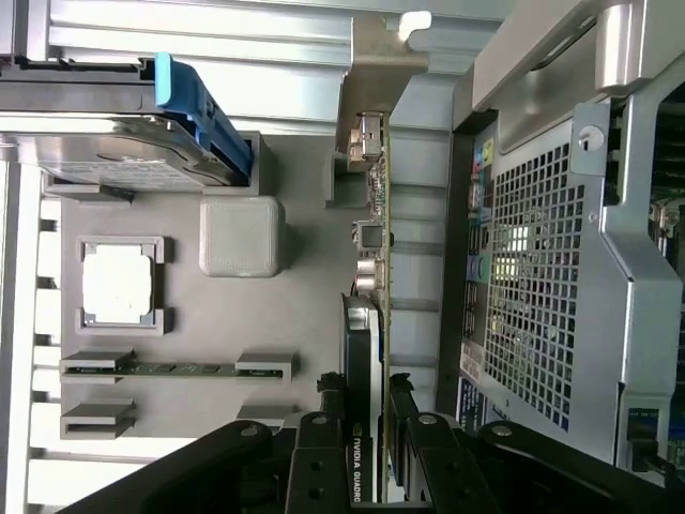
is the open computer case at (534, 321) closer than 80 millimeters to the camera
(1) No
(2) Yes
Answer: (1)
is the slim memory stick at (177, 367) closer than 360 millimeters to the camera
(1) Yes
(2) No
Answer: (1)
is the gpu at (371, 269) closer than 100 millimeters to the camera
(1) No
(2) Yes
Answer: (1)
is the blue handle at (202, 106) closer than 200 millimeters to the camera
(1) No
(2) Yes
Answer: (2)
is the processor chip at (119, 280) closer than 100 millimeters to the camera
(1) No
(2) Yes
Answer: (1)
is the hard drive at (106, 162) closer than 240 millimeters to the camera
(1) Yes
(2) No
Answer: (1)
